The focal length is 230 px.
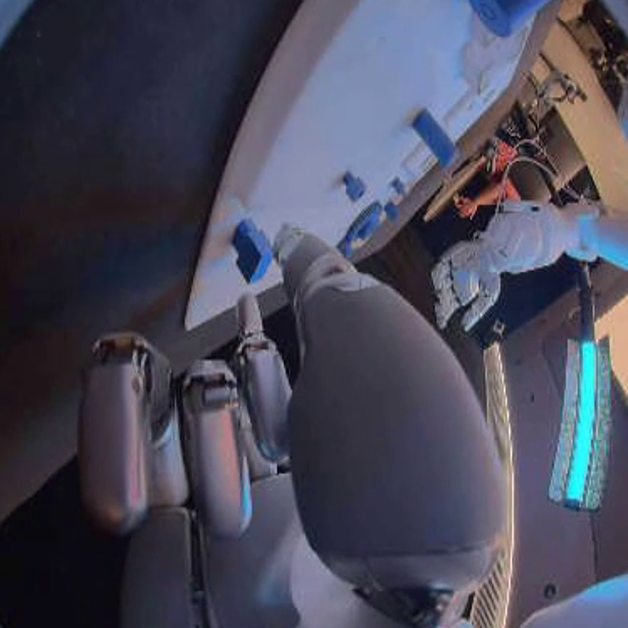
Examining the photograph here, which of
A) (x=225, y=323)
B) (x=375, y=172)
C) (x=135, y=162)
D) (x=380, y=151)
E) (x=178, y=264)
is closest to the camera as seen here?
(x=135, y=162)

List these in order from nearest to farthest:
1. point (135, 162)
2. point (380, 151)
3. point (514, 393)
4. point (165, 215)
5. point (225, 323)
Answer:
point (135, 162) < point (165, 215) < point (380, 151) < point (225, 323) < point (514, 393)

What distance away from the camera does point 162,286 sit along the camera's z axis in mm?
121

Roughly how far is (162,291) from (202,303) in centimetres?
4.1

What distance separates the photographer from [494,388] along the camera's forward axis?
6.329ft

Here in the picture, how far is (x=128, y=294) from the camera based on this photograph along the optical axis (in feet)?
0.332

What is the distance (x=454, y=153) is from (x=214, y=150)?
151 millimetres

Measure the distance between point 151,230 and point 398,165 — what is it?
9.72 inches

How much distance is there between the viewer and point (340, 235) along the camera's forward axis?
0.966 feet

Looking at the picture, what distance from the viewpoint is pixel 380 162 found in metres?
0.172

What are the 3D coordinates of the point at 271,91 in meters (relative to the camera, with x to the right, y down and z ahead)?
(-0.016, -0.070, 0.073)

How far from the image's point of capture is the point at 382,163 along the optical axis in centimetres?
18.1

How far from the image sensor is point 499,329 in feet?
7.696

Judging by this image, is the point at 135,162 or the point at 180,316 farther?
the point at 180,316

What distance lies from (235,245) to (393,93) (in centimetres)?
11.5

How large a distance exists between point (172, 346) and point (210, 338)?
6.4 cm

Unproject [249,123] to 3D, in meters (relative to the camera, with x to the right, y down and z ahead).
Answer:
(-0.027, -0.066, 0.083)

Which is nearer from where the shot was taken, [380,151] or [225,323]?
[380,151]

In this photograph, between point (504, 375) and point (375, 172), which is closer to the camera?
point (375, 172)

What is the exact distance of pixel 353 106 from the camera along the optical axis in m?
0.093

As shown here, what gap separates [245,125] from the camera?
8.4cm

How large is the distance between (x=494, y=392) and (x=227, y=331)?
2655 millimetres

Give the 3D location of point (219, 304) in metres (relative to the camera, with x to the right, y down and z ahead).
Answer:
(-0.082, -0.007, 0.187)
